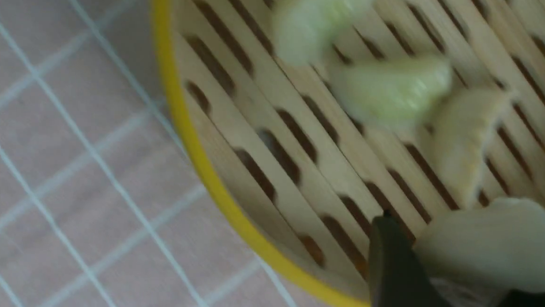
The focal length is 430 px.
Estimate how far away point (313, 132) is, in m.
0.211
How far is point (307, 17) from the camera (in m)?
0.203
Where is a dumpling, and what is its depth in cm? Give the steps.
Pixel: (467, 119)
Opposite edges: (446, 185), (482, 88)
Span in the image = sqrt((482 - 446)^2 + (185 - 88)^2) = 103 px
Physical span: about 5.2 cm
Distance from the camera = focal length * physical span / span in the image = 430 * 5.2 / 103 = 21.7 cm
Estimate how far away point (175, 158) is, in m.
0.233
